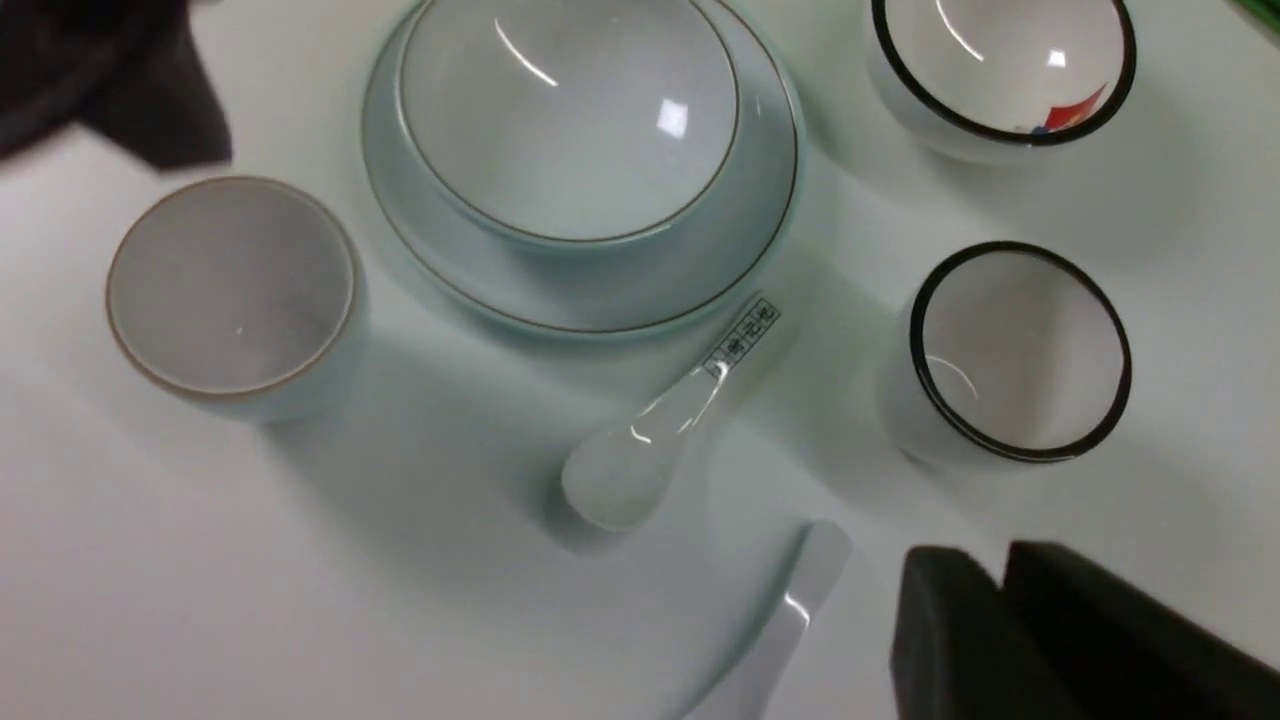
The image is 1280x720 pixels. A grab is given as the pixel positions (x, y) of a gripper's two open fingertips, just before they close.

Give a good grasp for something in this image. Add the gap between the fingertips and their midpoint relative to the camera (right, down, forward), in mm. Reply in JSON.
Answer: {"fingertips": [[904, 281], [1048, 480]], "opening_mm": 90, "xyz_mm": [118, 1, 340]}

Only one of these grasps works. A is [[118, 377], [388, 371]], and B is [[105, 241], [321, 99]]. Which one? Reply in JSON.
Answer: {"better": "A", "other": "misses"}

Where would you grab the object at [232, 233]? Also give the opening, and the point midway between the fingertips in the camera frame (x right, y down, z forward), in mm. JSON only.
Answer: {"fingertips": [[133, 391], [373, 244]], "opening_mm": 90, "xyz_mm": [-135, -21, 307]}

